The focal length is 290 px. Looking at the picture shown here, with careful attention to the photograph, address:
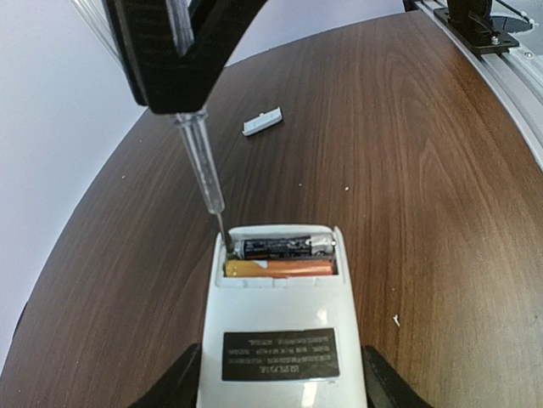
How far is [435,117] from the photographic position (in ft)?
0.719

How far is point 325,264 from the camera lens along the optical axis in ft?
0.359

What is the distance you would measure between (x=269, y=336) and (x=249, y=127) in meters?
0.287

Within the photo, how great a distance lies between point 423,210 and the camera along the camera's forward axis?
0.569 ft

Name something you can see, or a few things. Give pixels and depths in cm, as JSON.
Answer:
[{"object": "remote control", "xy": [280, 310], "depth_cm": 9.4}, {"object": "screwdriver", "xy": [202, 161], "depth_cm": 8.8}, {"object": "dark battery", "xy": [280, 247], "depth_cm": 11.8}]

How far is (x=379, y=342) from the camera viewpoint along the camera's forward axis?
0.449 feet

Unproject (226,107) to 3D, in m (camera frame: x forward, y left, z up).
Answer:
(0.421, 0.081, 0.163)

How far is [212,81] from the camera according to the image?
0.228 ft

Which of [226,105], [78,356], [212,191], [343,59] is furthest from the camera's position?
[226,105]

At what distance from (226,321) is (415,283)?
4.40 inches

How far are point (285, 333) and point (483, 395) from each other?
0.109 metres

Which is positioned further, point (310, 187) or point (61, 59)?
point (61, 59)

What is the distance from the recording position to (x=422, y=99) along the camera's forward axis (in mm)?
242

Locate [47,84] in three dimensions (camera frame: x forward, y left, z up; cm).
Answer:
(45.2, 52.2, 28.7)

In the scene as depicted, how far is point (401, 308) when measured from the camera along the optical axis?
0.469 ft

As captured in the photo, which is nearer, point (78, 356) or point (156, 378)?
point (156, 378)

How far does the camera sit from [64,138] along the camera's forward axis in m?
0.497

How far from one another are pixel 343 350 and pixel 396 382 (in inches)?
0.84
